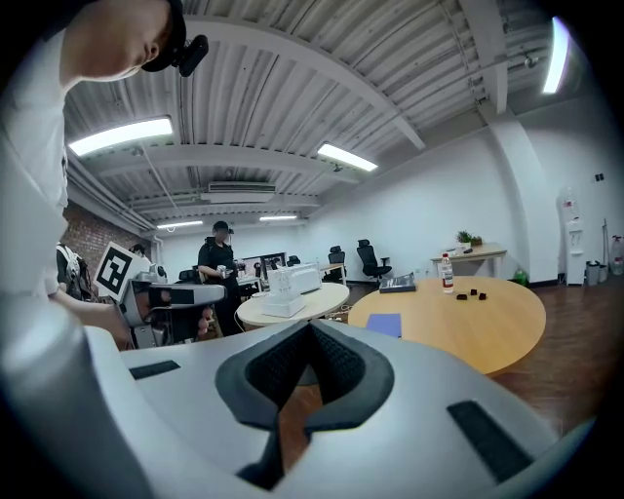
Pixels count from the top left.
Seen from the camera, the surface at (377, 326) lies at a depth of 57.8 centimeters.
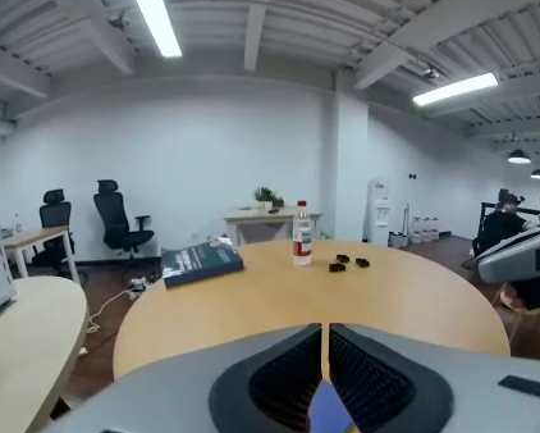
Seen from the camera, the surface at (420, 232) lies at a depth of 316.8 centimeters.
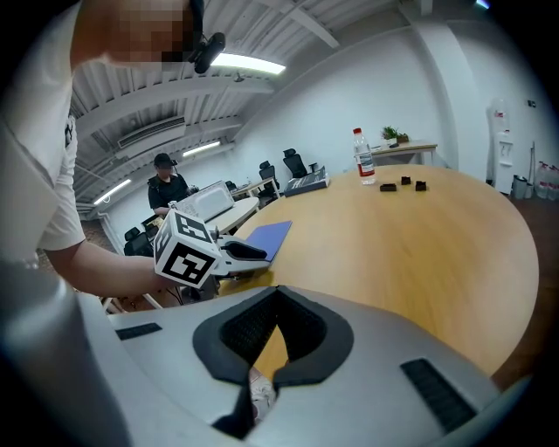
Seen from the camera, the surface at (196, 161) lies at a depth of 405.1 centimeters.
